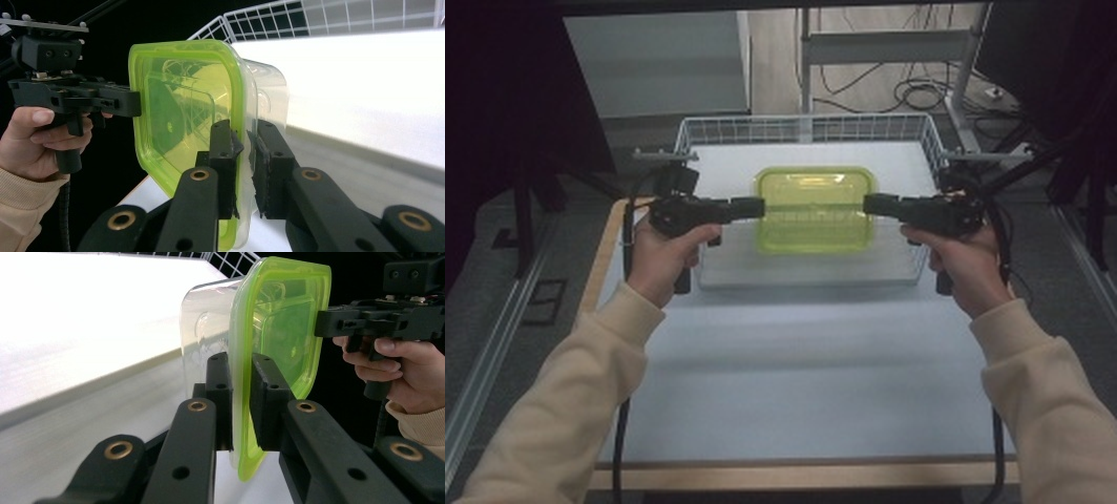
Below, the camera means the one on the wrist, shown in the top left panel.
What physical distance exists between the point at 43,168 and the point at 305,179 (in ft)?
1.082

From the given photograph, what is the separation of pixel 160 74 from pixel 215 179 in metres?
0.150

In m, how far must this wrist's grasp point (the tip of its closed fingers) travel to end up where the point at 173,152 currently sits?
0.114

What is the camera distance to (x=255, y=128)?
10.0cm

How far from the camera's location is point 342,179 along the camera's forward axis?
0.343 meters

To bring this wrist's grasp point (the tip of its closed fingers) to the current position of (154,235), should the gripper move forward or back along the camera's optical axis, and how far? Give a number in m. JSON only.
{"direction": "back", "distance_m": 0.054}

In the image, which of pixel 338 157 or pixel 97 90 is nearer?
pixel 97 90

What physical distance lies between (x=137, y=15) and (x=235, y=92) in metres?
1.221

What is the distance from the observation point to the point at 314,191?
6.0cm

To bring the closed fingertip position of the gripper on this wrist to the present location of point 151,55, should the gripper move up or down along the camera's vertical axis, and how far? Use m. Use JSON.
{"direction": "up", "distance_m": 0.065}

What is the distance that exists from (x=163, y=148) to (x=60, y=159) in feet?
0.458

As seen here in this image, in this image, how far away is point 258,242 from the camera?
34.0 centimetres

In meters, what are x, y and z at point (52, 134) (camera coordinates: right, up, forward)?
(-0.178, -0.009, 0.238)

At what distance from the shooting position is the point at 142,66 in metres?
0.207

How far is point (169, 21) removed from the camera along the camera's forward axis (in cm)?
120.5

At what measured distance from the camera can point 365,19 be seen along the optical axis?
25.3 cm

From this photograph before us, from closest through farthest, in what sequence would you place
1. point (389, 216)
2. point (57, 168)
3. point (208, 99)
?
point (389, 216), point (208, 99), point (57, 168)

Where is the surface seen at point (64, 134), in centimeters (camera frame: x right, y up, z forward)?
(-16.9, -0.9, 24.3)

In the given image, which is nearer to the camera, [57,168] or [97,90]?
[97,90]

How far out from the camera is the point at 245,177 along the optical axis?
3.95 inches

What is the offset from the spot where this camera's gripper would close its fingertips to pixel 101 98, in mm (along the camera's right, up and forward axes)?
(-121, 32, 98)

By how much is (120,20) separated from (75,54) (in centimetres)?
97.8

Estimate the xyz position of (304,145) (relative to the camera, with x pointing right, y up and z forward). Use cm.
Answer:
(14.0, -3.4, 39.0)

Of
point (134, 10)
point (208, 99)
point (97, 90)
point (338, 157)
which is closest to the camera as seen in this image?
point (208, 99)

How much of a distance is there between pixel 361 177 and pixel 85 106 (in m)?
0.365

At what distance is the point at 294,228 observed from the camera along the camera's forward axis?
6.9 centimetres

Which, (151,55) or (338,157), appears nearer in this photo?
(151,55)
